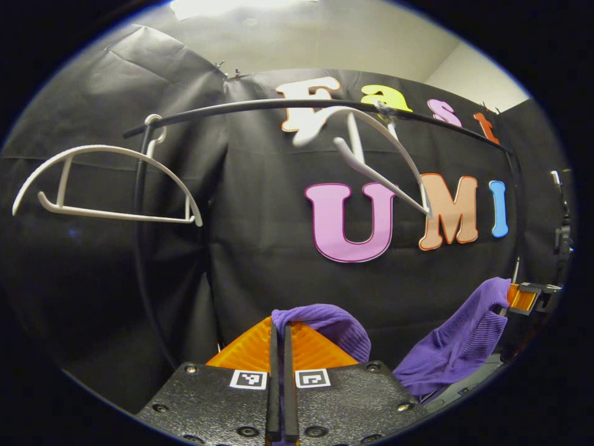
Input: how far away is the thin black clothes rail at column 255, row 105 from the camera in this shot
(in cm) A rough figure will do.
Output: about 23 centimetres
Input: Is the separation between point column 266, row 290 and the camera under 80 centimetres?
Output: yes
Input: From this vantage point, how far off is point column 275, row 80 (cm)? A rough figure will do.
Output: about 69 centimetres
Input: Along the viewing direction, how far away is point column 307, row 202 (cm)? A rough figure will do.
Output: about 64 centimetres
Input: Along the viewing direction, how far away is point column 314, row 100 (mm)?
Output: about 230 millimetres
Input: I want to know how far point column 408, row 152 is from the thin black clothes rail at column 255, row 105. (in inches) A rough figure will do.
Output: about 23 inches
